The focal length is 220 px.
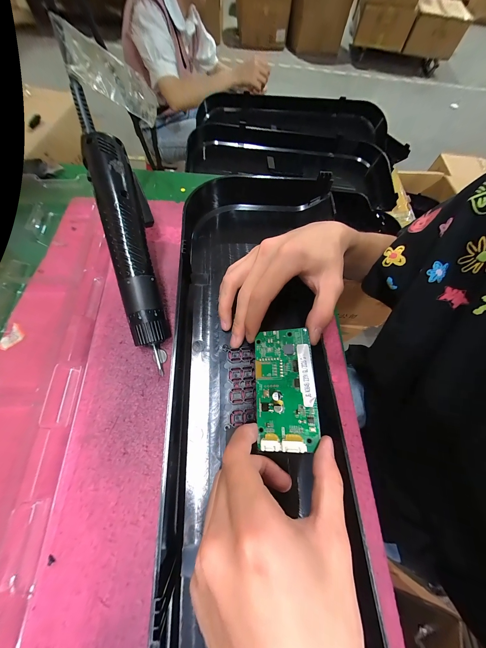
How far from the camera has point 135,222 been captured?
20.8 centimetres

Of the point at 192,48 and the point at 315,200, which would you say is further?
the point at 192,48

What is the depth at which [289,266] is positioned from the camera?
184 millimetres

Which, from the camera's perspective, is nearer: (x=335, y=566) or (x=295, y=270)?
(x=335, y=566)

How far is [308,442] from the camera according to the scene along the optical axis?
0.165m

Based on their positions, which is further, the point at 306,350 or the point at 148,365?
the point at 148,365

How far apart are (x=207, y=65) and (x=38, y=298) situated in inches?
57.91

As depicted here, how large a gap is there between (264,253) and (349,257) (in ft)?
0.397

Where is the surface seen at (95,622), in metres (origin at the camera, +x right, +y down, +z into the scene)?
(-0.096, 0.195, 0.146)

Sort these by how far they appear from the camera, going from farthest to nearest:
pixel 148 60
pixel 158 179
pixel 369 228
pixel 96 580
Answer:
pixel 148 60
pixel 369 228
pixel 158 179
pixel 96 580

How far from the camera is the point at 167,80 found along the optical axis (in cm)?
83.1

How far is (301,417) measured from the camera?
172 mm

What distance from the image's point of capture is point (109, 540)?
0.163m

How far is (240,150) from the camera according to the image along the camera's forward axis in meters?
0.577

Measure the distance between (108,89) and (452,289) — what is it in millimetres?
392

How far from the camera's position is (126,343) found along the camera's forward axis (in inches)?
8.87

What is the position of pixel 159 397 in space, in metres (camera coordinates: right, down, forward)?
(-0.078, 0.068, 0.206)

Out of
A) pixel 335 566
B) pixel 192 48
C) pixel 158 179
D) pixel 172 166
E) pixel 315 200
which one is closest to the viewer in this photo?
pixel 335 566

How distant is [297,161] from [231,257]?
0.511 meters

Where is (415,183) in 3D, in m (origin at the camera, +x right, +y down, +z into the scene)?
(0.919, -0.748, 1.186)

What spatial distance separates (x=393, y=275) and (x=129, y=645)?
16.31 inches

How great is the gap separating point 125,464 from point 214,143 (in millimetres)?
675

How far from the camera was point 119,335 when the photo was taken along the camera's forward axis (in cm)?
22.8
